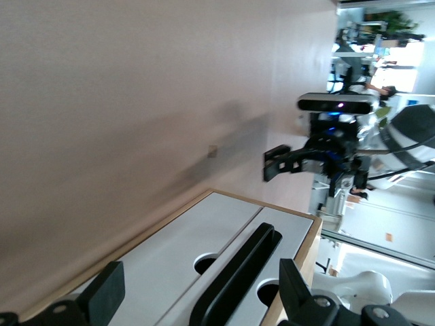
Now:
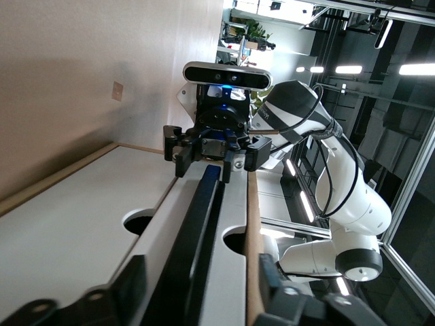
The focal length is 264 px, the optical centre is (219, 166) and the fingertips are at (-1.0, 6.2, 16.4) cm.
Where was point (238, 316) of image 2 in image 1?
out of view
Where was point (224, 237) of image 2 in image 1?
[260, 287]
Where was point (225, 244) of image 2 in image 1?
[257, 294]
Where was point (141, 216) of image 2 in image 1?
[210, 258]
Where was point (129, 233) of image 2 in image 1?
[195, 273]
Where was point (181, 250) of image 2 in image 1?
[207, 295]
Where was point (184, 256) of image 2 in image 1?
[206, 300]
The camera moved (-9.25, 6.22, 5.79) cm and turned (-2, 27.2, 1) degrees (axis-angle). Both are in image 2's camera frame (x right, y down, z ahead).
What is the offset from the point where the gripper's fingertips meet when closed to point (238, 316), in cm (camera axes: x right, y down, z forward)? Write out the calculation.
In image 1: out of view, so can't triangulate
Depth by eye ~ 14.4 cm
Right of the camera = (x - centre x) * depth / focal length = (238 - 219) * 14.4 / 264 = 1.0 cm
Down from the camera = (y - centre y) * depth / focal length = (316 - 166) * 14.4 / 264 = 8.2 cm
From the fingertips = (right, down, depth) - fingertips = (1.0, 8.2, 14.4) - (-1.0, 6.2, 16.4) = (2.0, 2.0, -2.0) cm
Is that point where the fingertips would close? no
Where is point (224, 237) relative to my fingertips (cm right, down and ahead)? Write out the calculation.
In image 1: (260, 287)
Lens distortion: small
With the camera's turn undone = (260, 287) rotated by (2, -27.2, -1) degrees = (134, 281)
Shift in x = 134 - 224 = -90 px
Pixels from centre = 134 - 219 = -85 px
Depth = (focal length * move right - pixels from centre * move ahead) / shift = (264 * (-9.25) - (-85) * 5.79) / (-90) = (-2442 - (-492.15)) / (-90) = -1949.85 / (-90) = 21.7 cm
Right of the camera = (x - centre x) * depth / focal length = (224 - 219) * 21.7 / 264 = 0.4 cm
Down from the camera = (y - centre y) * depth / focal length = (237 - 166) * 21.7 / 264 = 5.8 cm
From the fingertips = (right, down, depth) - fingertips = (0.4, 5.8, 21.7) - (-1.0, 6.2, 16.4) = (1.4, -0.4, 5.3) cm
Is that point where the fingertips would close? no
